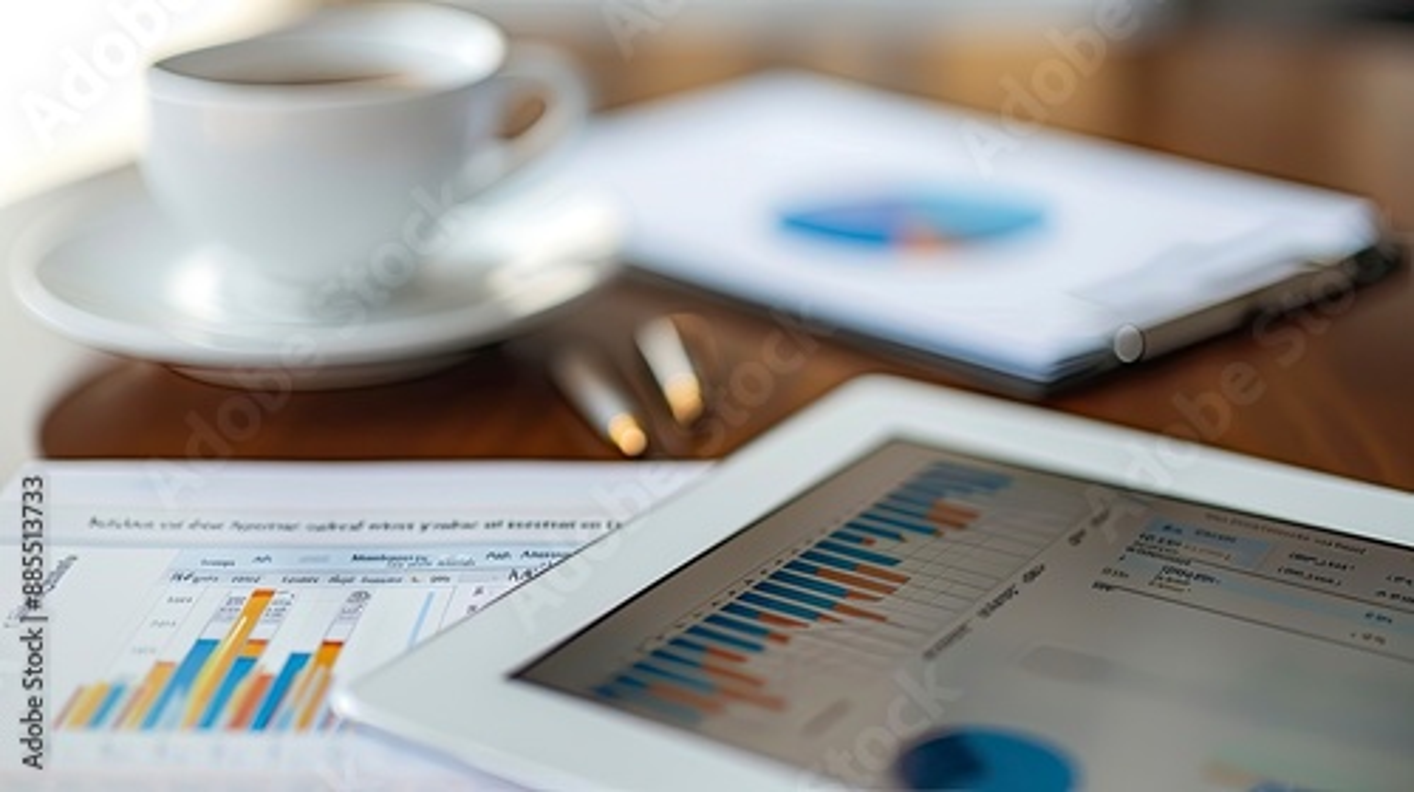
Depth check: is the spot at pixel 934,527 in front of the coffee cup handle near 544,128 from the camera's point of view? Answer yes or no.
Yes.
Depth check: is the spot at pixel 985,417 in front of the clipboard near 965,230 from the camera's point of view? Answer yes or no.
Yes.
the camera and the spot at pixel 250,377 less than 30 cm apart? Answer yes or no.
No.
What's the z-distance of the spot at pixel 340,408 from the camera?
Around 69.8 cm.
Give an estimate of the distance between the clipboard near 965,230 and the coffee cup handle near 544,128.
Around 11.3 cm.
